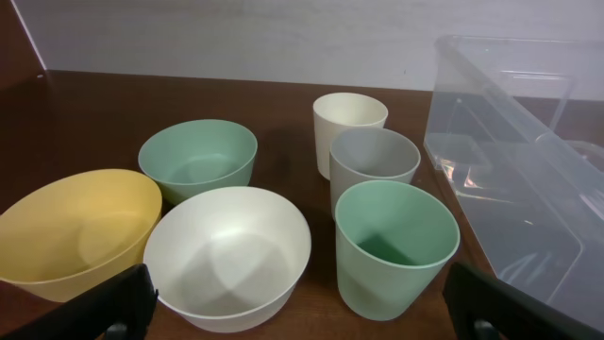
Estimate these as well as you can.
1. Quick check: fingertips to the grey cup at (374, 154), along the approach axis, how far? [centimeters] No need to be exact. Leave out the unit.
21
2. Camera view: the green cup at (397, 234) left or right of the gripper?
right
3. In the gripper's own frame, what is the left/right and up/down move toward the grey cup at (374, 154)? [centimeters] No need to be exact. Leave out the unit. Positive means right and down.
(+7, +5)
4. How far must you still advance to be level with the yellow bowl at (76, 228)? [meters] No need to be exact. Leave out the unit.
0.15
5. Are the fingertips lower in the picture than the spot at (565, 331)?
no
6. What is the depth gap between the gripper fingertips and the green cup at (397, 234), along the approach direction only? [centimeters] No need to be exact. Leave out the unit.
13
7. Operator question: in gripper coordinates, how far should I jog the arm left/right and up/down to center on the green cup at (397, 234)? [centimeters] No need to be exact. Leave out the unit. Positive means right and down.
(+8, +8)
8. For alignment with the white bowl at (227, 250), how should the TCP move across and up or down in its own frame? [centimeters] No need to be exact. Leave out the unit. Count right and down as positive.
(-7, +11)
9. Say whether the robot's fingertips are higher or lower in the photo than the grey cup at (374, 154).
lower
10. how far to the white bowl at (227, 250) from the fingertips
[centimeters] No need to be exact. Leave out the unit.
19
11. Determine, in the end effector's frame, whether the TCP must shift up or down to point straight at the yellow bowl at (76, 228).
down
